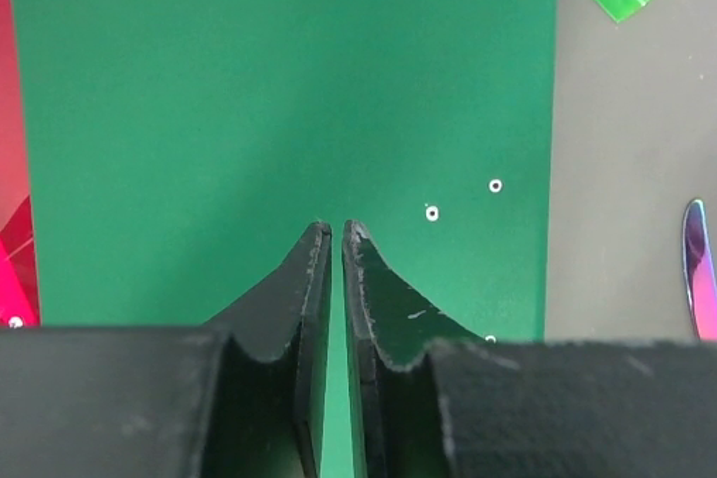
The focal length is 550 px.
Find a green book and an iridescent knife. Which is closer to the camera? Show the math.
Green book: pixel (250, 97), depth ≈ 28.8 cm
Iridescent knife: pixel (696, 246), depth ≈ 36.6 cm
Compare the depths: 28.8 < 36.6
Closer to the camera: green book
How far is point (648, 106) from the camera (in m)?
0.354
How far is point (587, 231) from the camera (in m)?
0.362
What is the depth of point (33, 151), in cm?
30.3
